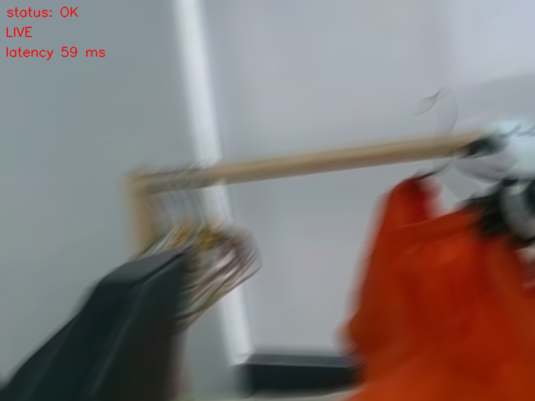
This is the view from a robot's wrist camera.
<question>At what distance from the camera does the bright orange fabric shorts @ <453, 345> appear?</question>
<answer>The depth is 0.546 meters.</answer>
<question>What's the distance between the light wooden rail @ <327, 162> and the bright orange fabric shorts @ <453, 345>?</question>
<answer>It's about 0.291 meters.</answer>
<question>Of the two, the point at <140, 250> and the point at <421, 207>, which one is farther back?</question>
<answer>Probably the point at <140, 250>.</answer>
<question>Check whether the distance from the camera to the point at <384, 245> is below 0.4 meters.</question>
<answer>No.</answer>
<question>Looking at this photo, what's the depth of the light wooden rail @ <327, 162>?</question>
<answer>0.707 meters.</answer>
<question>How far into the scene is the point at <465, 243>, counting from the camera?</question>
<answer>Depth: 0.518 meters.</answer>
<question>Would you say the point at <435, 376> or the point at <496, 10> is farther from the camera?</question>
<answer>The point at <496, 10>.</answer>
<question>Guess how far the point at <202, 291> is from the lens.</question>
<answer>0.724 meters, roughly.</answer>
